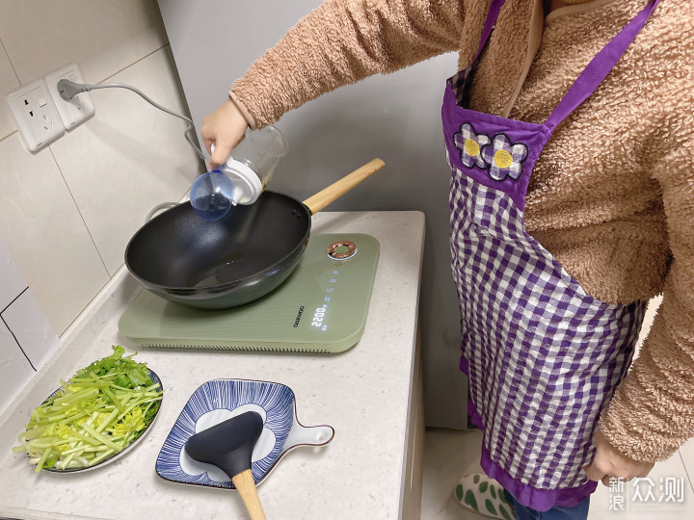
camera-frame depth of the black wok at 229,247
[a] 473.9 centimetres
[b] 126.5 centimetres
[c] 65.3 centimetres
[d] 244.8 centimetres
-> b
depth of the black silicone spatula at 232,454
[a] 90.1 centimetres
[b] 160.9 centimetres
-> a
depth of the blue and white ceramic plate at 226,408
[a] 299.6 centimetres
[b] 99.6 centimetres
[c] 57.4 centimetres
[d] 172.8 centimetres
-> b
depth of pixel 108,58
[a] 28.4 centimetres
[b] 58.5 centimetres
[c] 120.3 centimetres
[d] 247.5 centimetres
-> c
